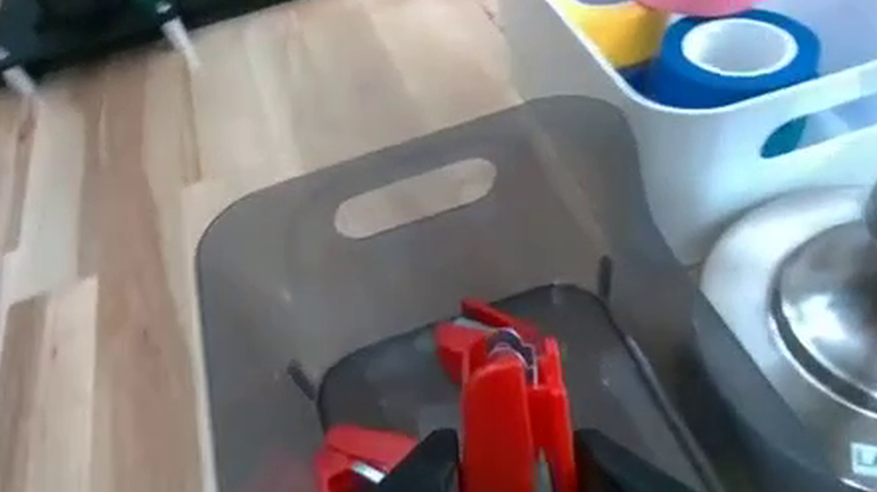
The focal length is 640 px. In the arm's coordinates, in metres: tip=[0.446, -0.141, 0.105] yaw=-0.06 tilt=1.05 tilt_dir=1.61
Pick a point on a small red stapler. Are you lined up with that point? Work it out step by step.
Small red stapler: at (508, 453)
Going straight down, the gripper lands at: (525, 453)
Gap right in the image ~ -0.002 m
Gap up in the image ~ -0.007 m
Image right, in the arm's axes = (cos(yaw), sin(yaw)) = (cos(-0.06), sin(-0.06)) = (0.998, -0.060)
Image up, in the arm's axes = (-sin(yaw), cos(yaw)) = (0.060, 0.998)
Move = gap right * image right + gap up * image up = -0.002 * (0.998, -0.060) + (-0.007) * (0.060, 0.998) = (-0.002, -0.007) m
Goal = tip + move = (0.446, -0.141) + (-0.002, -0.007) = (0.444, -0.148) m
Length of the move = sqrt((-0.002)**2 + (-0.007)**2) = 0.007 m
Lined up (within 0.02 m)? 0.007 < 0.02, so yes
